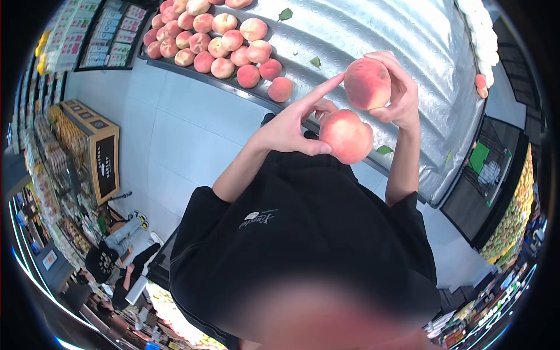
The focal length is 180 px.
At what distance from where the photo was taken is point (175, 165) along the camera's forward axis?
1.82 meters

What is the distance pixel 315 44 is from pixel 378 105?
0.38 meters

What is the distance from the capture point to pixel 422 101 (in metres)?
0.43

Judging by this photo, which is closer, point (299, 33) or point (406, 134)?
point (406, 134)

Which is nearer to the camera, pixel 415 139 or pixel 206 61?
pixel 415 139

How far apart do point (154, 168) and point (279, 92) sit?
210.2 cm

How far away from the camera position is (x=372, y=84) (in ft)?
0.56

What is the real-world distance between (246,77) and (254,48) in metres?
0.10

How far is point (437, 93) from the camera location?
1.245 feet

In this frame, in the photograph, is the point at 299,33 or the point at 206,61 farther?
the point at 206,61

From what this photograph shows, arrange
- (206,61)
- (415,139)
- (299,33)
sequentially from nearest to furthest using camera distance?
(415,139), (299,33), (206,61)

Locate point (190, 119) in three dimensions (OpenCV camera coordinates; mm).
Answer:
(-870, -538, 1573)

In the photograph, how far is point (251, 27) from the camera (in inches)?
14.76

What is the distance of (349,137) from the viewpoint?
0.22m

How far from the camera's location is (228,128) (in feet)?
4.99

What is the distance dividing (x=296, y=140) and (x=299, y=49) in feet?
1.28

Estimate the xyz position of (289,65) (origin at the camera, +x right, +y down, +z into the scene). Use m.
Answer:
(0.037, -0.350, 0.505)

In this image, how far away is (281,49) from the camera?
46.5 cm

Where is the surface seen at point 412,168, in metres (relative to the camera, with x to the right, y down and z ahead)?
(0.284, -0.010, 0.300)

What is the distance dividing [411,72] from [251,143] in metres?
0.54

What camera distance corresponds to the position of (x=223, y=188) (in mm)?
372

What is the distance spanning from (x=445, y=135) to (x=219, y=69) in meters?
0.87

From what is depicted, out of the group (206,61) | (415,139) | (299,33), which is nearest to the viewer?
(415,139)
